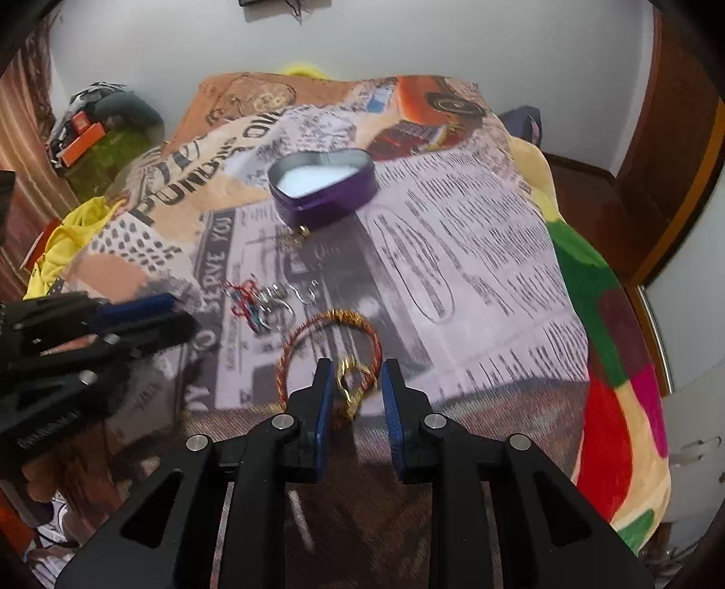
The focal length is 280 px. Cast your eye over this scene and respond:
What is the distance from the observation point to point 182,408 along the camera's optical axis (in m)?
0.120

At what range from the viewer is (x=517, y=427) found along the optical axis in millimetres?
107

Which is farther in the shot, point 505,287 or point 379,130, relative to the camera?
point 379,130

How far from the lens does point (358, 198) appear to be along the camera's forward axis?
0.752 ft

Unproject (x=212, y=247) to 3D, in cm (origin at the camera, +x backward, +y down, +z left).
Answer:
(-21.5, -4.5, 12.0)

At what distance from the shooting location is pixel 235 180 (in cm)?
27.4

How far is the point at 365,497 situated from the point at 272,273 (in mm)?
152

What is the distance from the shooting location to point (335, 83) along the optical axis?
653 millimetres

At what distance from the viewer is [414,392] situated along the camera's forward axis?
9.3 centimetres

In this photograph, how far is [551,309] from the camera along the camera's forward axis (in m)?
0.144

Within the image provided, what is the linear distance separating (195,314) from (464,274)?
181mm

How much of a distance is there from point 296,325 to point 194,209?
0.619 ft

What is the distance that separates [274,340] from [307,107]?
1.232ft

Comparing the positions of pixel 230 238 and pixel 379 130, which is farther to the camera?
pixel 379 130

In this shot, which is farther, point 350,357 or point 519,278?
point 519,278

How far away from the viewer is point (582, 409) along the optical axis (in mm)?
103

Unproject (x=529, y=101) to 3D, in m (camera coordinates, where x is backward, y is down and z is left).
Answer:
(-0.994, -1.070, -0.946)
